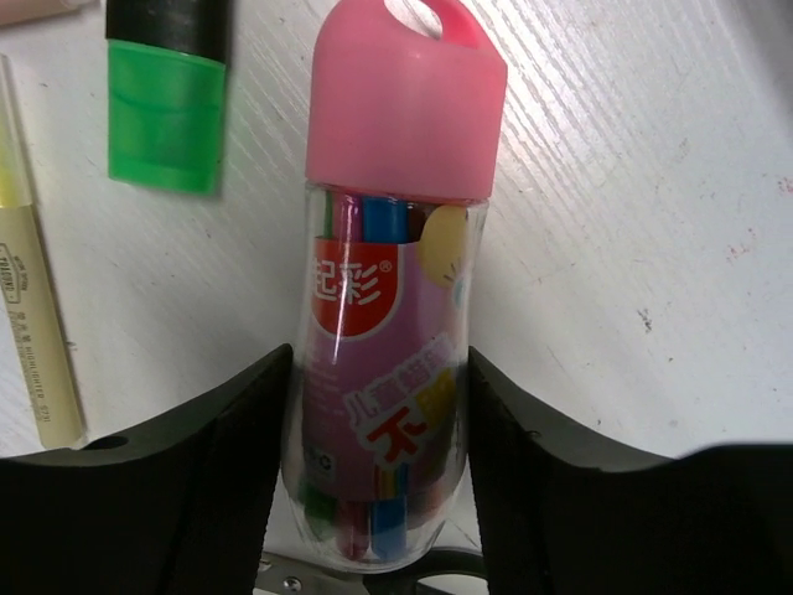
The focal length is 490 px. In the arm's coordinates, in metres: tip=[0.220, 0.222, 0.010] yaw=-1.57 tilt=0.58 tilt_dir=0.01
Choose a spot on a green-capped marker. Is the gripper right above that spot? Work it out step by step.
Green-capped marker: pixel (169, 46)
Where the gripper would land: (376, 358)
Gap right in the picture: about -0.045 m
Gap up in the picture: about 0.083 m
Picture right, in the arm's axes = (cos(yaw), sin(yaw)) = (cos(-1.57), sin(-1.57)) = (0.001, -1.000)
Picture up, in the arm's axes = (-sin(yaw), cos(yaw)) = (1.000, 0.001)
Move = gap right * picture right + gap up * picture up = -0.045 * (0.001, -1.000) + 0.083 * (1.000, 0.001) = (0.083, 0.045) m
Target = tip + move = (0.220, 0.222) + (0.083, 0.045) = (0.303, 0.267) m
Distance to move = sqrt(0.083^2 + 0.045^2) = 0.094 m
Lined up (within 0.02 m)? 0.094 >= 0.02, so no
